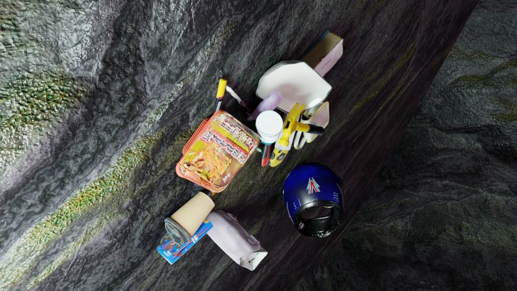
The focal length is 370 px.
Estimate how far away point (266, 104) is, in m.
0.991
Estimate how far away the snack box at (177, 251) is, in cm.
107.9
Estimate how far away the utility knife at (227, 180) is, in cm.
109.9
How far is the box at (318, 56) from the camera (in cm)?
110.7
